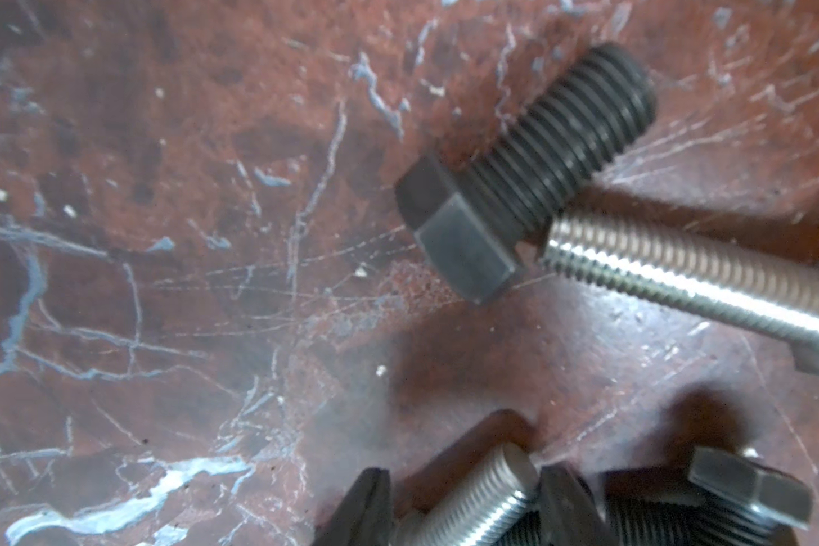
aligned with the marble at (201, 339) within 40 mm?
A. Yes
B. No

B

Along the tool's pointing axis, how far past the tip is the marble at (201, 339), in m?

0.017 m.

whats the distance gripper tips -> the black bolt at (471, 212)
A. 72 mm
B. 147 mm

A

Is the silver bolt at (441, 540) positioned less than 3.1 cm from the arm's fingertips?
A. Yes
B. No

A

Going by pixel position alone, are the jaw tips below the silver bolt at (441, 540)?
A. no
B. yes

A

